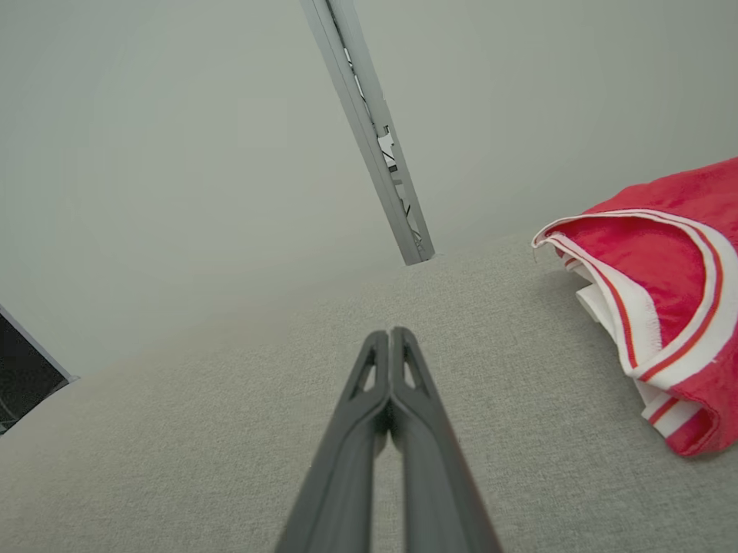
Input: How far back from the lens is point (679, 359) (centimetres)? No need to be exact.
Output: 17 centimetres.
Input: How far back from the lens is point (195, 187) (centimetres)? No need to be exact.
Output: 72 centimetres.
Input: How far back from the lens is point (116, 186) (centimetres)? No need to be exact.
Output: 73 centimetres.
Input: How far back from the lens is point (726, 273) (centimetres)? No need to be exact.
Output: 19 centimetres.
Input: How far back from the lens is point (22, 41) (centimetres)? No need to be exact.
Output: 61 centimetres.
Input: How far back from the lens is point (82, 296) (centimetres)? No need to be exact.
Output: 86 centimetres.
